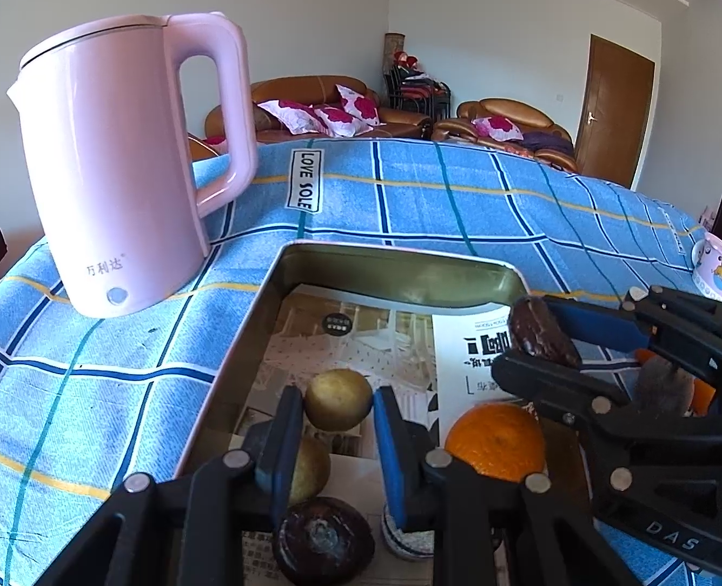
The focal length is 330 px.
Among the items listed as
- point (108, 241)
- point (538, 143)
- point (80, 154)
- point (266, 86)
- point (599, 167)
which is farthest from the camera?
point (599, 167)

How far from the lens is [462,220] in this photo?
31.9 cm

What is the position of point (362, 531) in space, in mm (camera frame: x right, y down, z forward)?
(2, 84, 95)

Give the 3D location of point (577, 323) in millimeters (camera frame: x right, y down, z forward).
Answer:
(98, 12, 126)

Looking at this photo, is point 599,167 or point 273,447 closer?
point 273,447

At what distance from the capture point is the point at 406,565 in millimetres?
99

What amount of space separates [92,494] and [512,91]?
4.50 meters

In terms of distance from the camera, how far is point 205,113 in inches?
77.76

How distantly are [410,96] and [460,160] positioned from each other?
369.5cm

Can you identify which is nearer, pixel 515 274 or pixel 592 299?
pixel 515 274

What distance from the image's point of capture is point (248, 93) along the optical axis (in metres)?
0.21

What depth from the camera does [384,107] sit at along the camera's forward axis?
3579mm

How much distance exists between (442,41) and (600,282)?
4.42 metres

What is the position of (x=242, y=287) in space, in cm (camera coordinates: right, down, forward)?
(-8.6, -0.4, 22.9)

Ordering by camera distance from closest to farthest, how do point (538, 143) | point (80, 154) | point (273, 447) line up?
1. point (273, 447)
2. point (80, 154)
3. point (538, 143)

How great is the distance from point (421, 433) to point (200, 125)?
2572 mm

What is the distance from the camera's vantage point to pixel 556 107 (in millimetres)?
3031

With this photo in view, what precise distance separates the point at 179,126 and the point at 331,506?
25.3 cm

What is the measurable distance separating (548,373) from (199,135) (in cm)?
256.2

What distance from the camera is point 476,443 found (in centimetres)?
11.4

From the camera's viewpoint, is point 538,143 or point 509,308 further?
point 538,143

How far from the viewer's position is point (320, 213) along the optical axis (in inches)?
12.18

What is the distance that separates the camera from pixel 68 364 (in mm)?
155
